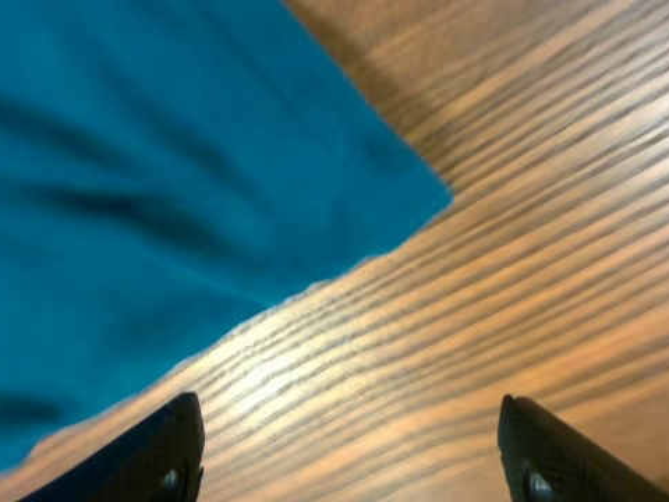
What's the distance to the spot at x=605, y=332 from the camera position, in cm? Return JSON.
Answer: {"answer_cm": 16.4}
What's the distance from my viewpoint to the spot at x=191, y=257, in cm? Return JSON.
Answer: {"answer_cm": 15.7}
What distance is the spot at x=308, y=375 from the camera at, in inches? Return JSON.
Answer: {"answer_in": 7.1}
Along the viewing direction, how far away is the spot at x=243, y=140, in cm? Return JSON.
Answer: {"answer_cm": 13.7}
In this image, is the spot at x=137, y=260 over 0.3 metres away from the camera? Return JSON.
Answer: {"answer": false}
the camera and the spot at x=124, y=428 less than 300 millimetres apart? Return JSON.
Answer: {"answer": true}
